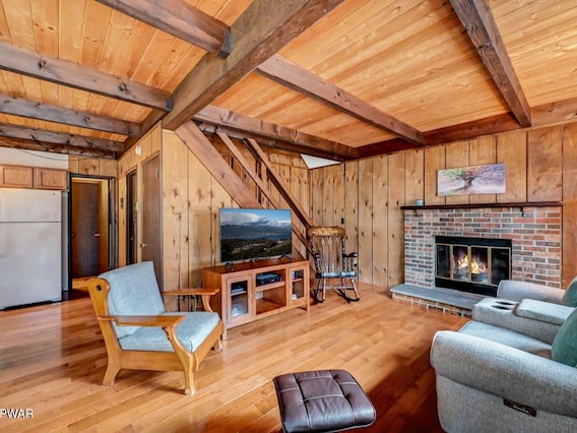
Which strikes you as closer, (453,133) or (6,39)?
(6,39)

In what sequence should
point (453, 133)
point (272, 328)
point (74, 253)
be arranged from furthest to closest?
1. point (74, 253)
2. point (453, 133)
3. point (272, 328)

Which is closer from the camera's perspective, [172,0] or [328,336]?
[172,0]

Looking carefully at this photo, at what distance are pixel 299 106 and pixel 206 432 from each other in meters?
2.99

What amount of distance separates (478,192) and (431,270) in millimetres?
1272

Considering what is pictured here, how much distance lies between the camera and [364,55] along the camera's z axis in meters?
2.10

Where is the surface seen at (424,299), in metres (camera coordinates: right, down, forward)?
(1.84, 1.12, 3.70)

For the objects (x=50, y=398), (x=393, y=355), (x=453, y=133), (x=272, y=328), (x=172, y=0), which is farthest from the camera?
(x=453, y=133)

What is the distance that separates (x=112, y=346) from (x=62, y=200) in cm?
384

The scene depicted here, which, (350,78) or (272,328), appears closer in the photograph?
(350,78)

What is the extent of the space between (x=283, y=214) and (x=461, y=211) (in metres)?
2.47

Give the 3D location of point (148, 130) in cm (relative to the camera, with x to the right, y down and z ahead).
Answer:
(-180, -110, 342)

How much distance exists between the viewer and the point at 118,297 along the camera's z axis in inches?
81.8

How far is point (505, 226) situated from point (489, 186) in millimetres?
546

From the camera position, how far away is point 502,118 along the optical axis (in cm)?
340

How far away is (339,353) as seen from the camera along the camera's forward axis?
2.49m

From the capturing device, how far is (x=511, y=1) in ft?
5.20

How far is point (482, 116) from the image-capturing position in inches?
137

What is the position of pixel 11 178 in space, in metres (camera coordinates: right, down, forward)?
(-4.14, -0.57, 3.94)

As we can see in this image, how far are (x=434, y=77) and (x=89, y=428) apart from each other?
3682mm

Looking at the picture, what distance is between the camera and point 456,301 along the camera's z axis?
350 cm

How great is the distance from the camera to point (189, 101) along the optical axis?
2.40 m

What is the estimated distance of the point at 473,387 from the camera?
4.70ft
